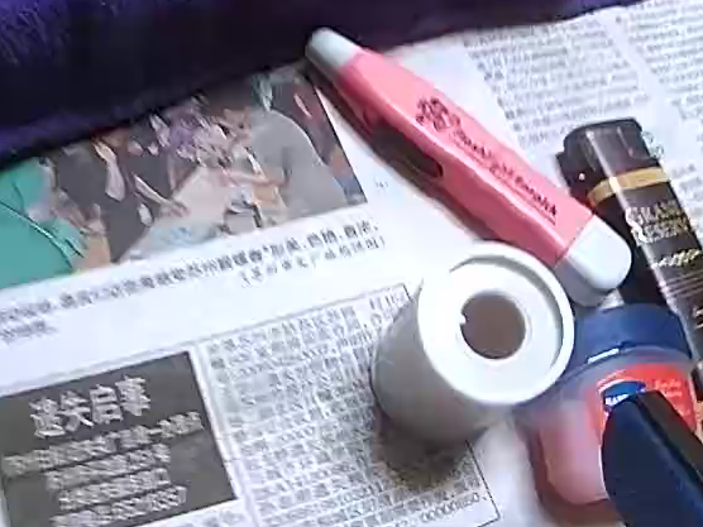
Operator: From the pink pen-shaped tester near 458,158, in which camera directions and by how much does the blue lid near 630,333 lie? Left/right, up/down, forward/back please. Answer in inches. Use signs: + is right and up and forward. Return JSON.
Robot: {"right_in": 1.1, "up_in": -1.3, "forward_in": -1.1}
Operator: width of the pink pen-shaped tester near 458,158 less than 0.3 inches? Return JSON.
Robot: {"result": false}
